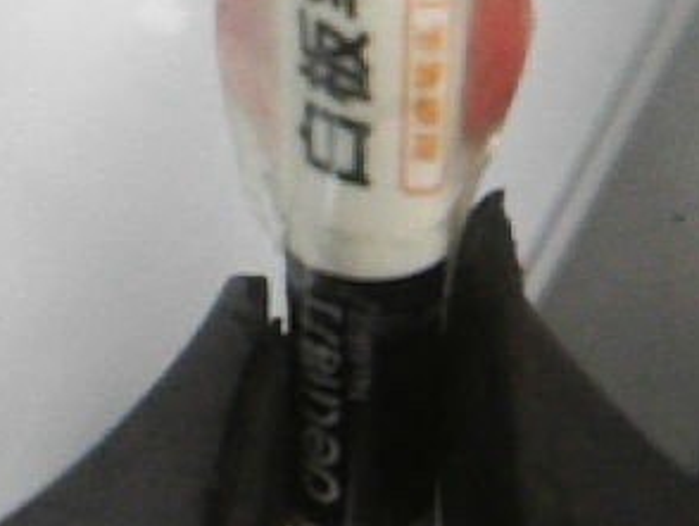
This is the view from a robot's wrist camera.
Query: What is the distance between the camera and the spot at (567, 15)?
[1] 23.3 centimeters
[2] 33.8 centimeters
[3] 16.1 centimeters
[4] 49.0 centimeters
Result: 2
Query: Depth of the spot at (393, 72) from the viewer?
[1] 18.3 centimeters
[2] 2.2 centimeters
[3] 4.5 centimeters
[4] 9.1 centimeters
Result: 4
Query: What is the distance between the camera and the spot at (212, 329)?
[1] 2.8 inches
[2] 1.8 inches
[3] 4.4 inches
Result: 3
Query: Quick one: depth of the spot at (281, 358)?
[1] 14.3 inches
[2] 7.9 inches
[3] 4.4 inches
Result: 3
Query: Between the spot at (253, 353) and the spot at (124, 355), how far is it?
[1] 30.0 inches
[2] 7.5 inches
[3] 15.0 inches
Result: 2
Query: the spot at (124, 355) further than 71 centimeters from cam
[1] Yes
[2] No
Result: 2
